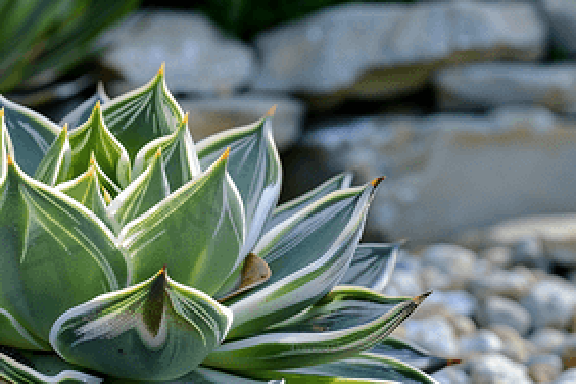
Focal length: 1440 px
> What's the end-to-end length of the gray stone at x=395, y=43?
10.0in
> Say the depth of the green succulent rosette.
26.1in
> Estimate how far from the lens the gray stone at x=395, y=43 is.
50.6in
